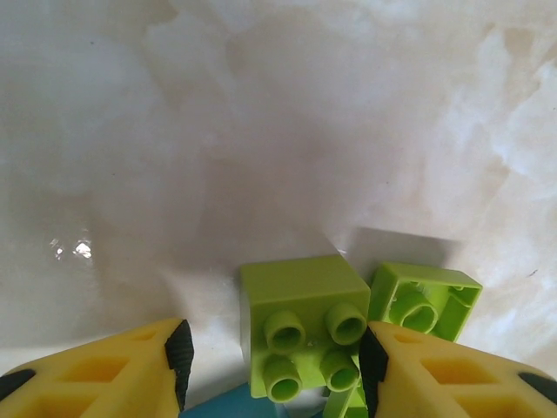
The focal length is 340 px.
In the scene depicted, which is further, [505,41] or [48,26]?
[505,41]

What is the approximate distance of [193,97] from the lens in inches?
3.14

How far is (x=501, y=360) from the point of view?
6.8 cm

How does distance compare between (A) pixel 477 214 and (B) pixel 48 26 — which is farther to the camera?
(A) pixel 477 214

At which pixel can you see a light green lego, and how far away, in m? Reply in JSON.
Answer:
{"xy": [305, 326], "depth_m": 0.087}

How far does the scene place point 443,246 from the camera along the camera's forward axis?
0.371 ft

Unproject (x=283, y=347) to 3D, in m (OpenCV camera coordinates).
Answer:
(0.003, 0.033, 0.084)

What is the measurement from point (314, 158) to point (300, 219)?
18 mm

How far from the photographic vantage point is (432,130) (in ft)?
0.317

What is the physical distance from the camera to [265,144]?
8.8cm

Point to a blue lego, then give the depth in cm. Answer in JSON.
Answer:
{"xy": [236, 405], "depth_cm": 11.0}

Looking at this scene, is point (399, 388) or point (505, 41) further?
point (505, 41)

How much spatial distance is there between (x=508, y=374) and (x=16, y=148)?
0.364 feet

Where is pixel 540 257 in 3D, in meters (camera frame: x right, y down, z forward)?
(0.100, 0.017, 0.126)

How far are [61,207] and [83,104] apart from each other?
0.025 metres

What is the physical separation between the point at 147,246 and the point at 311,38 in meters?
0.066

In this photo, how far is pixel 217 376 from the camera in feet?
0.365

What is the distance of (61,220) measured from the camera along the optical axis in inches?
3.27

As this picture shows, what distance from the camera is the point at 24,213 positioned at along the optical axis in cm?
8.0
